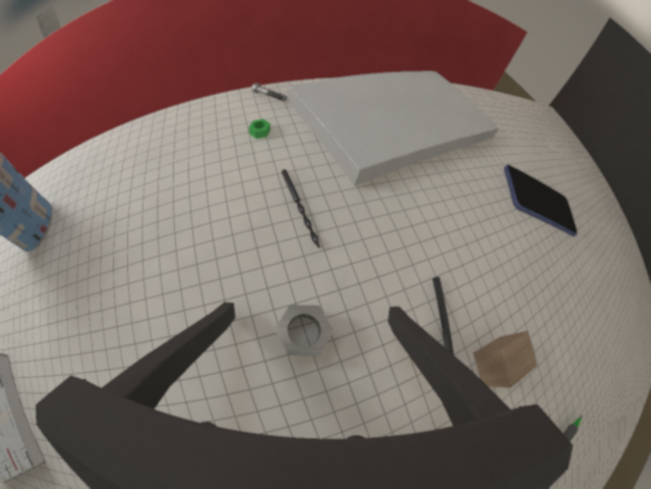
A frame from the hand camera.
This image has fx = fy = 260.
Question: Would you say the phone at (539, 200) is behind the nut at (309, 312), depth-wise, from the camera's view? Answer in JSON.
Answer: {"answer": true}

Question: Along the viewing direction, how far away is the spot at pixel (154, 98)? Report lengths in centimetres. Answer in JSON.
Answer: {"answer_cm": 38.9}

Question: Which one is more in the foreground, the block at (506, 360) or the bolt at (268, 93)? Answer in JSON.
Answer: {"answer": "block"}

